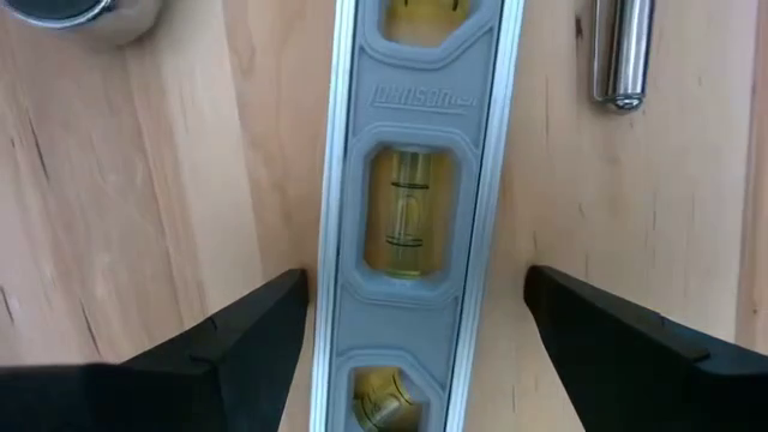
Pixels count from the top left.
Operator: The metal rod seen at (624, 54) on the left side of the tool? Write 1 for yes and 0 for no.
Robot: 0
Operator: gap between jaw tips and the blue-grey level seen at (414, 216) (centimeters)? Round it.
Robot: 3 centimeters
